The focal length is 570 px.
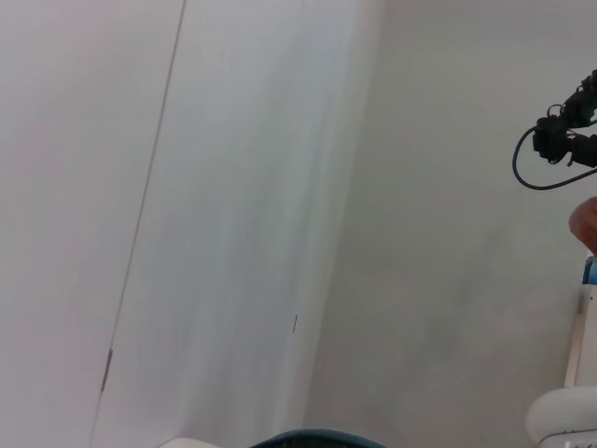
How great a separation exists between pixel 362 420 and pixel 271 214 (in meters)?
0.886

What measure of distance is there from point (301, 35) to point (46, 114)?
0.622m

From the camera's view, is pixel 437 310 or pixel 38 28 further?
pixel 437 310

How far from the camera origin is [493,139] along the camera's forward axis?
62.45 inches

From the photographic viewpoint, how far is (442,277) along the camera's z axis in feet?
5.228

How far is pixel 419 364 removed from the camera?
1.595 meters

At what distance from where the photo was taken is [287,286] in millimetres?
1188

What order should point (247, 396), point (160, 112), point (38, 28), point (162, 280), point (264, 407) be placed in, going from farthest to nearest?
point (264, 407), point (247, 396), point (162, 280), point (160, 112), point (38, 28)

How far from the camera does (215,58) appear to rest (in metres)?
0.677

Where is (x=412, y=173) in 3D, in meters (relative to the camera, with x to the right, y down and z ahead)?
(0.345, -0.155, 1.633)

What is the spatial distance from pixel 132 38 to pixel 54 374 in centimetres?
30.6

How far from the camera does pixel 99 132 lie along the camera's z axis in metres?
0.494

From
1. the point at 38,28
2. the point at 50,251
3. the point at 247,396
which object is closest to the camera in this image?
the point at 38,28

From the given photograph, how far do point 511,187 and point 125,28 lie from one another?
1.301 m

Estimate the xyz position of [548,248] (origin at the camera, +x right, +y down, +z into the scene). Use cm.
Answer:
(68.4, 5.8, 153.6)

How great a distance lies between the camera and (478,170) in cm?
159.0

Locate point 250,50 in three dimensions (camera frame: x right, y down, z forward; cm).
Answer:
(-5.7, -23.9, 77.4)

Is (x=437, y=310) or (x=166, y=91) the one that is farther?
(x=437, y=310)

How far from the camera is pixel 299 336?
1393 mm

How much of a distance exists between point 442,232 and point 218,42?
1.080m

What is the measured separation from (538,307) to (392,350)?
407 millimetres

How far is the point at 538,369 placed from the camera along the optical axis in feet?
5.004

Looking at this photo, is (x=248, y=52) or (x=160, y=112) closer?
(x=160, y=112)
